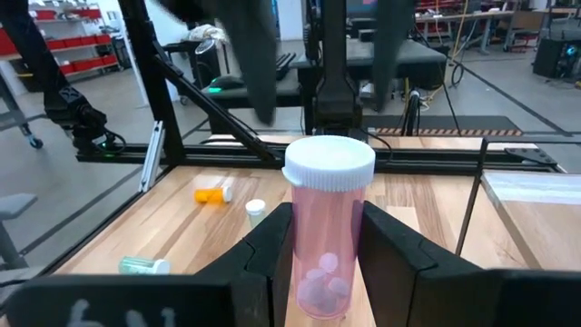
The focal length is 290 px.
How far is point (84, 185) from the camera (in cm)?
234.0
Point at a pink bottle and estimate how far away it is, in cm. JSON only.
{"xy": [329, 162], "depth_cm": 8.1}
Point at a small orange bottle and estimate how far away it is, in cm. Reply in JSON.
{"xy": [206, 195], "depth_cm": 52.2}
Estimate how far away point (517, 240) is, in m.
0.20
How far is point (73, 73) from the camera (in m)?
4.66
